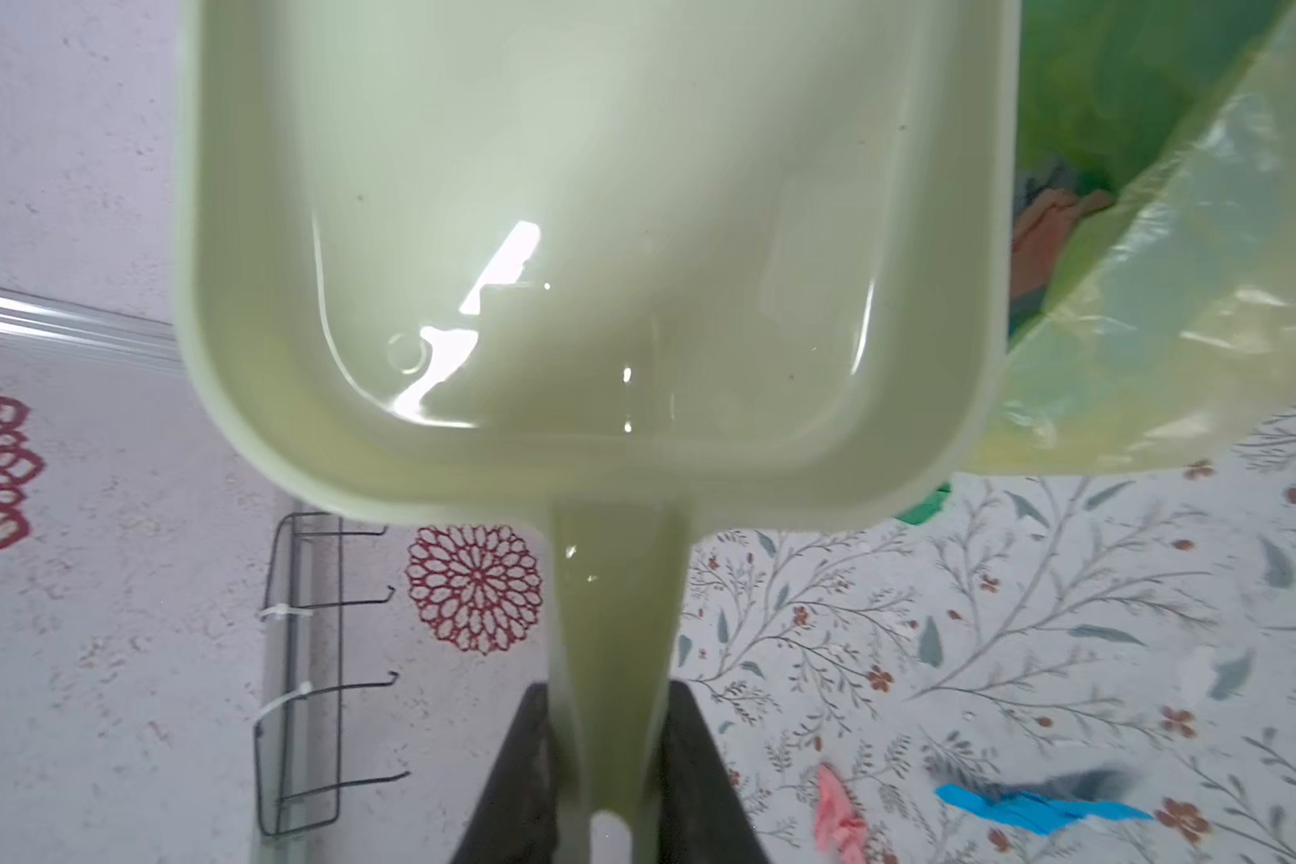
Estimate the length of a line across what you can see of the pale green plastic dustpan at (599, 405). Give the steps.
Actual size ~ 10.9 cm
Edge pixels: (206, 405), (987, 405)
Size in the image = 987 - 206 = 781 px
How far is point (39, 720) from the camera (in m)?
0.374
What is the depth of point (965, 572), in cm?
39.1
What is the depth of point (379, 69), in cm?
8.2
